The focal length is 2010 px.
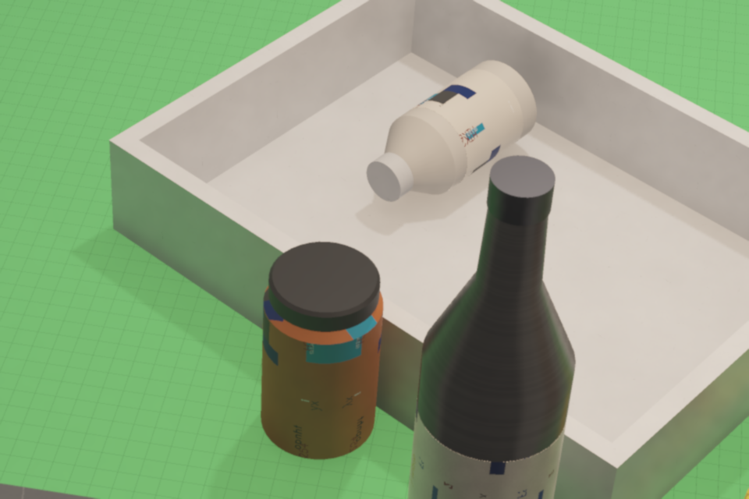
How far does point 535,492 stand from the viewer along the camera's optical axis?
101.4 cm

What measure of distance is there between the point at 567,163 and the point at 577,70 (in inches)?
2.61

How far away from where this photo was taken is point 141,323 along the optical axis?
126.1cm

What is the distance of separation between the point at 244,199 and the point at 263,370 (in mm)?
216

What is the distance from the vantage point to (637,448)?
1.10 meters

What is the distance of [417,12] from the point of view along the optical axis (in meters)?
1.46

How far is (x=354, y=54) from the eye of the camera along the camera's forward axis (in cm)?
142.6

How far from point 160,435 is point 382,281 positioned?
191 millimetres

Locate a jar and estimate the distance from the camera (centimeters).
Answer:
[321,350], 111.5 centimeters

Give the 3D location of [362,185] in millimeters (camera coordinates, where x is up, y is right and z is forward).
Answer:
(43, -8, 1367)

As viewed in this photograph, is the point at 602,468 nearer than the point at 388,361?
Yes

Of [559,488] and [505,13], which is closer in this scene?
[559,488]

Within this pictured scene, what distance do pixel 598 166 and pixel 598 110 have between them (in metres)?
0.04

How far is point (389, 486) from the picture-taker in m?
1.17

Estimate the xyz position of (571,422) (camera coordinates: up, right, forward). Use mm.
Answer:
(-96, 109, 1113)

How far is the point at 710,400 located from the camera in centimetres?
115.6

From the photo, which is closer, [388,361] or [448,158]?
[388,361]

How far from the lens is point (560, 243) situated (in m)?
1.33
